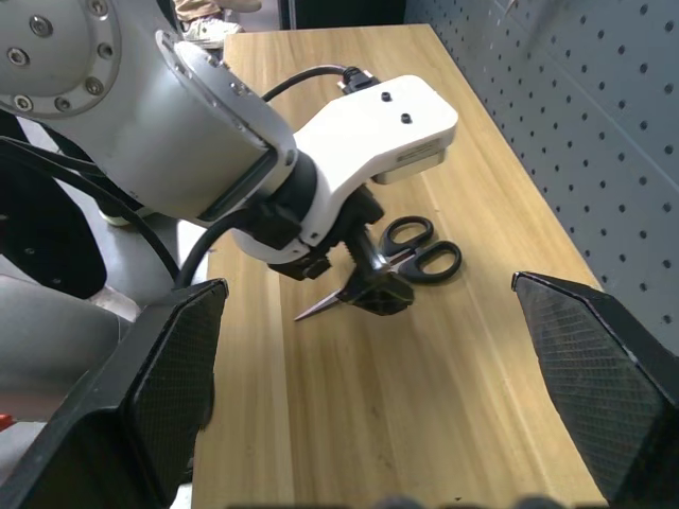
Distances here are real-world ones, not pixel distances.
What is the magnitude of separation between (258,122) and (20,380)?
26.2 centimetres

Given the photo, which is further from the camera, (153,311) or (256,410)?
(256,410)

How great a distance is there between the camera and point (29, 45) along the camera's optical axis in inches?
4.66

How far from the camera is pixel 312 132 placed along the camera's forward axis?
0.20m

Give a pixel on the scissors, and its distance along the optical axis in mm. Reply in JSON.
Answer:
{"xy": [422, 249], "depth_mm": 321}

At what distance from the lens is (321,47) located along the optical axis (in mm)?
534

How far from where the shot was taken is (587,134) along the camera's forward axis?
0.30 meters

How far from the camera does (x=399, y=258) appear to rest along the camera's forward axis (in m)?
0.32

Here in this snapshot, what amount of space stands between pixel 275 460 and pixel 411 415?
0.272ft

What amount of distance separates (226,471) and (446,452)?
124 mm

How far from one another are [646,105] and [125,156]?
0.28m

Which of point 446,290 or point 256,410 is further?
point 446,290

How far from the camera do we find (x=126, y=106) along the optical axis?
0.14m

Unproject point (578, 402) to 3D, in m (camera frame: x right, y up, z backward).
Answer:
(0.046, -0.028, -0.079)

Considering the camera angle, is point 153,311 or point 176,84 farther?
point 176,84

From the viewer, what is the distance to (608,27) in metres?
0.27

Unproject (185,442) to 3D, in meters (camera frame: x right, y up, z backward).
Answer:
(-0.027, -0.034, -0.076)

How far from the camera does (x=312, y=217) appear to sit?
0.19m
